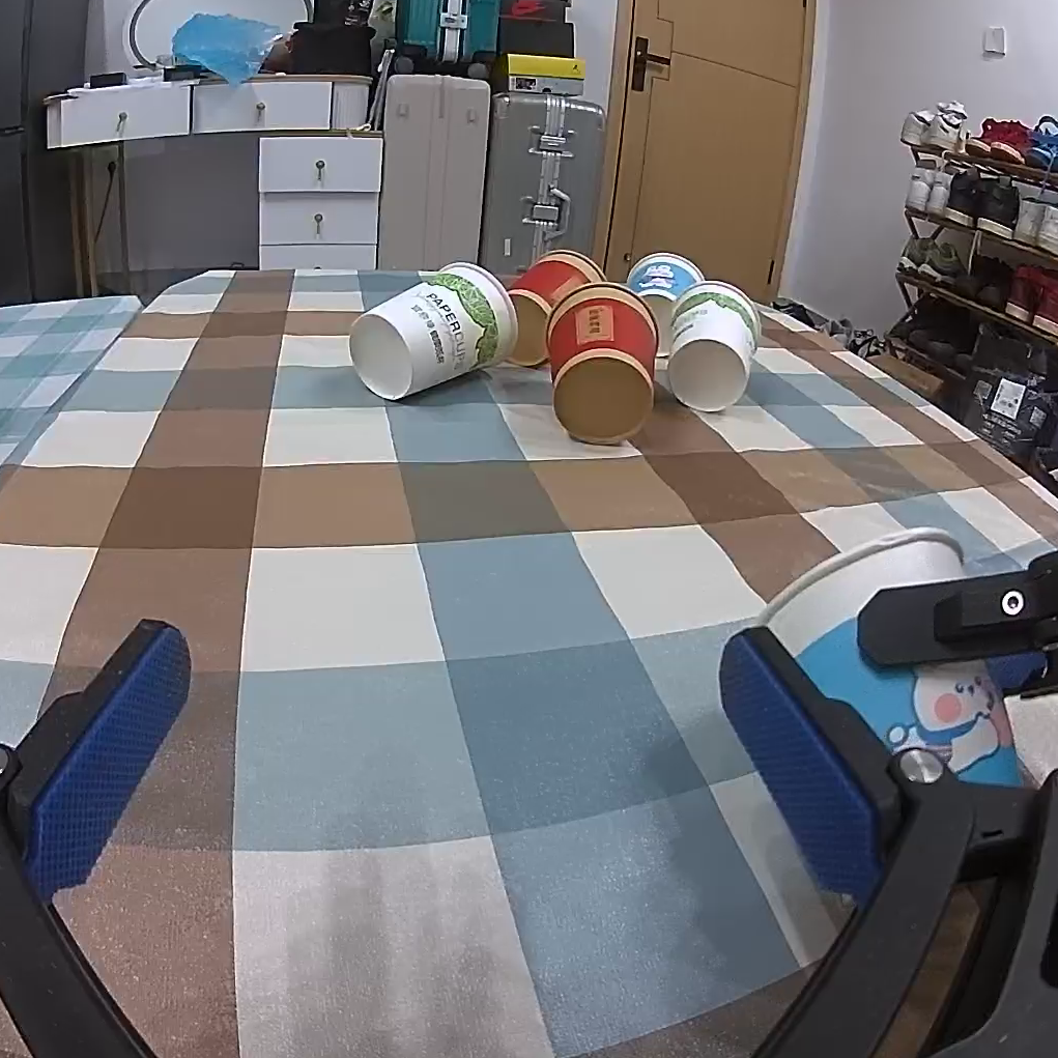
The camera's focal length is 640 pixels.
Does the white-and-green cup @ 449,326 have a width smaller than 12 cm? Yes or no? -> yes
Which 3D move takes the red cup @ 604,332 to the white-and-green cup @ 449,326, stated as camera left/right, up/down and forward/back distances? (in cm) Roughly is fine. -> 9 cm to the left, 1 cm up, 3 cm forward
